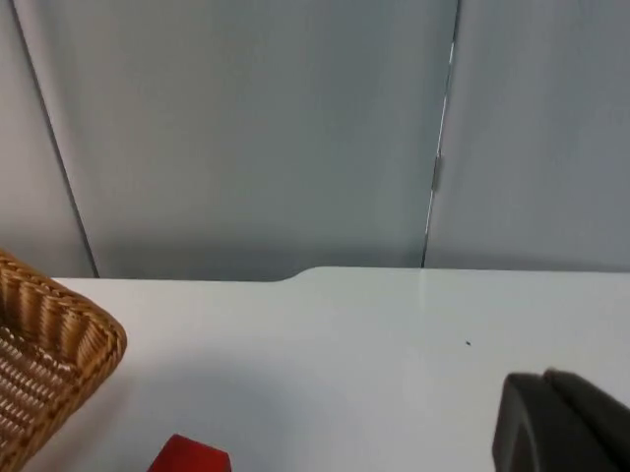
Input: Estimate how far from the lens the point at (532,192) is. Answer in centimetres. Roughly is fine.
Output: 66
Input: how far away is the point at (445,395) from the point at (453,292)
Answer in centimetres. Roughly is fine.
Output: 15
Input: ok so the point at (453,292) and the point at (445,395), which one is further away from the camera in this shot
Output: point at (453,292)
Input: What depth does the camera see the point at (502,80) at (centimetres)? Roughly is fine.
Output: 59
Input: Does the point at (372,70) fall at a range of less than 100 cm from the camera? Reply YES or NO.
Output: YES
